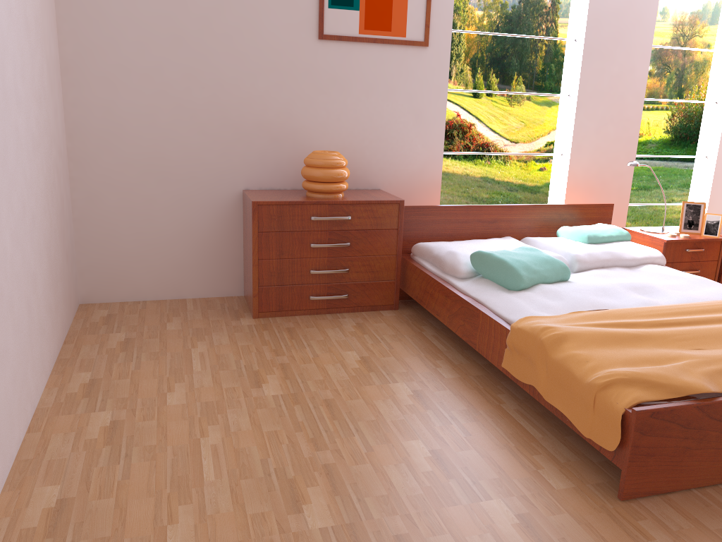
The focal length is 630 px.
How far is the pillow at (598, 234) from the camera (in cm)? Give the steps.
Edges: (556, 233), (629, 233)
Actual span ~ 43.3 cm
Span in the image = 629 - 556 = 73 px
Depth = focal length * actual span / span in the image = 630 * 43.3 / 73 = 373.7 cm
